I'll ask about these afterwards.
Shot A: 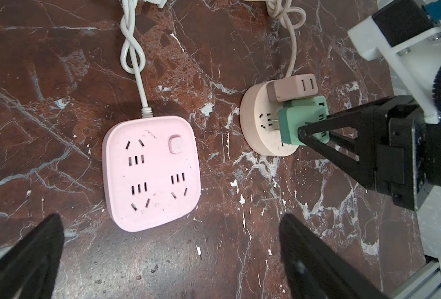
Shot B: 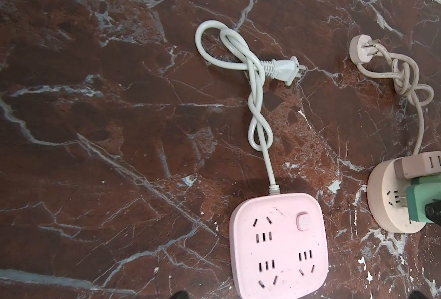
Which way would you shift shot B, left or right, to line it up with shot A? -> left
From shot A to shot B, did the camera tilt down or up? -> up
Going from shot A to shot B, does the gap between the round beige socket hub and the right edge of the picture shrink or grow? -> shrink
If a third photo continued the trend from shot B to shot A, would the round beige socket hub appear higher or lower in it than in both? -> higher
